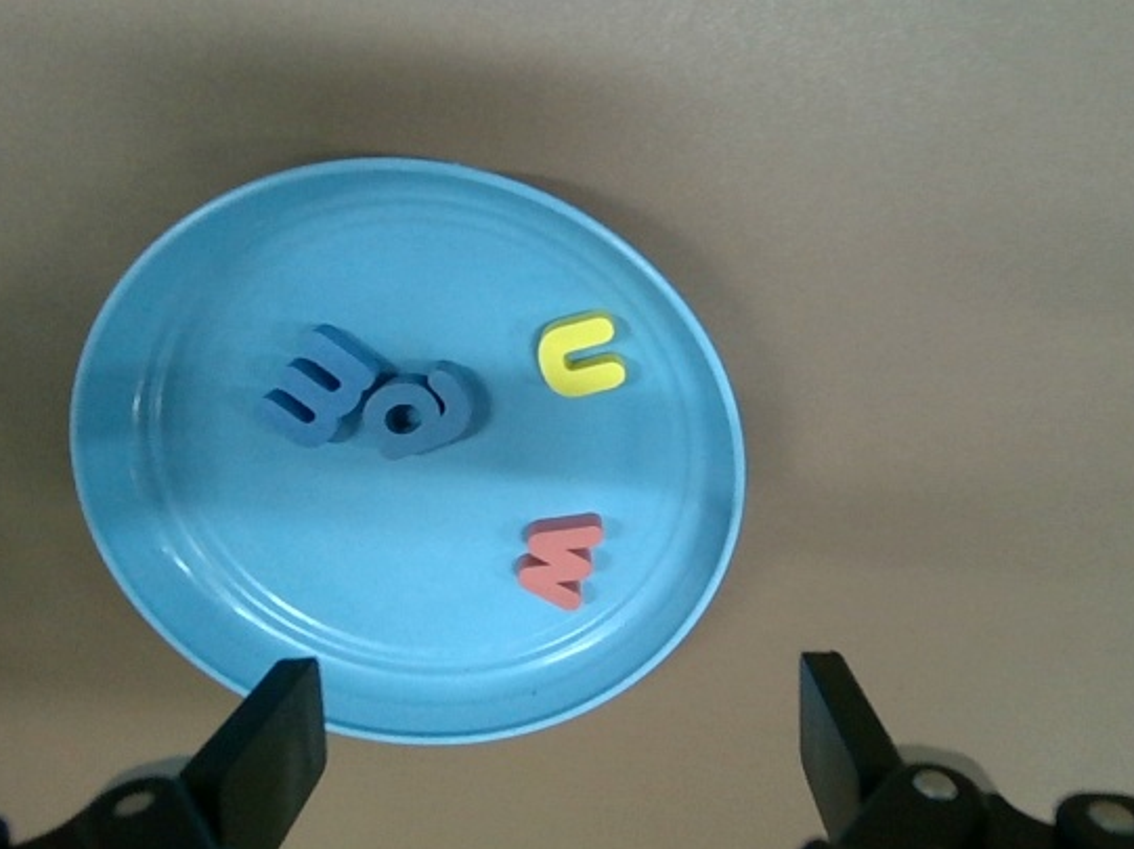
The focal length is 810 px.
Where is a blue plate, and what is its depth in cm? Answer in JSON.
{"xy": [260, 546], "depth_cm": 27.1}
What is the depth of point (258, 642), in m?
0.275
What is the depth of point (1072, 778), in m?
0.329
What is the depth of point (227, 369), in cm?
24.7
